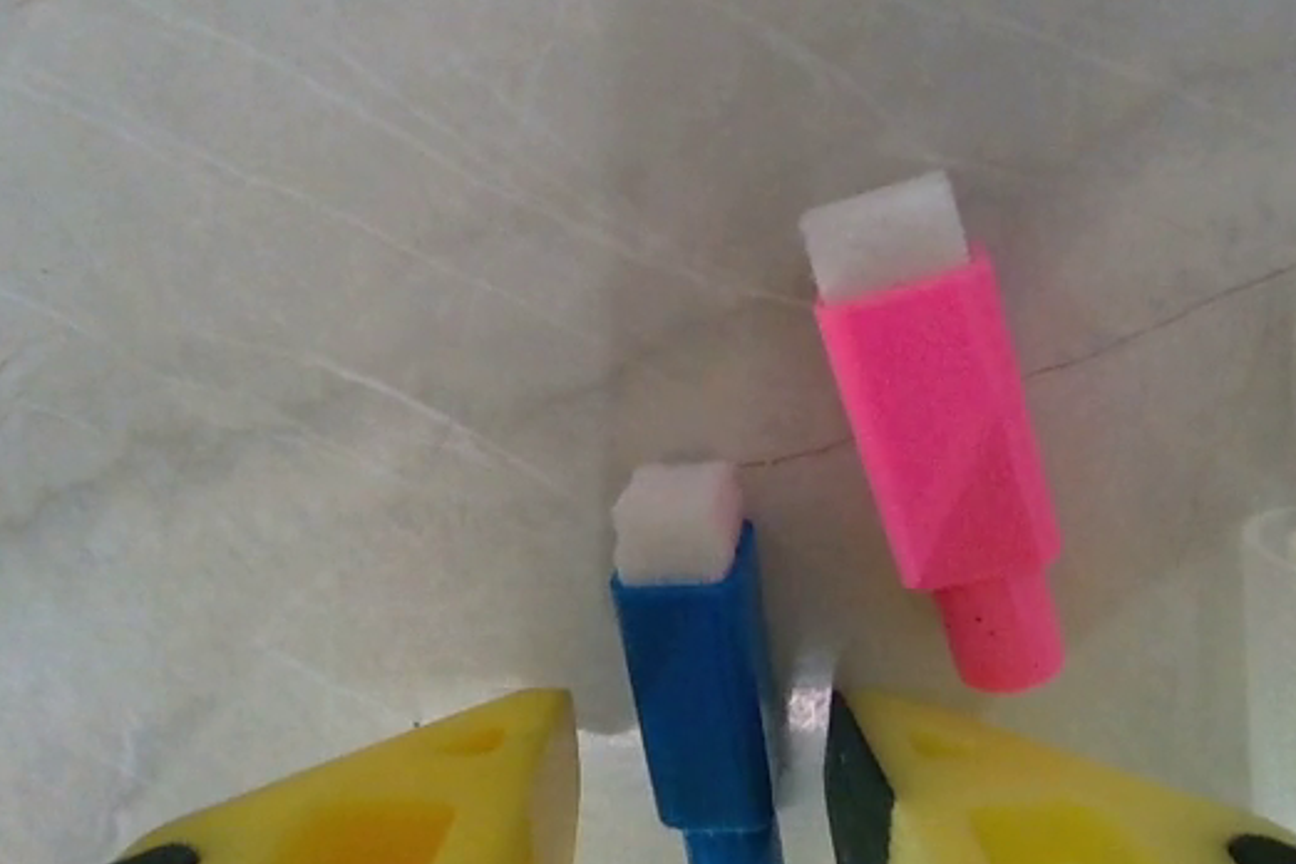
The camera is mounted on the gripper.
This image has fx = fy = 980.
Q1. If this photo were rotated a full 360 degrees, would the blue cap at [698, 681] end up to the right or left of the pink cap at [939, 433]?
A1. Left.

Q2. Pulling the pink cap at [939, 433] to centre it in the picture: is the trailing edge its right or left side?
A2. Right.

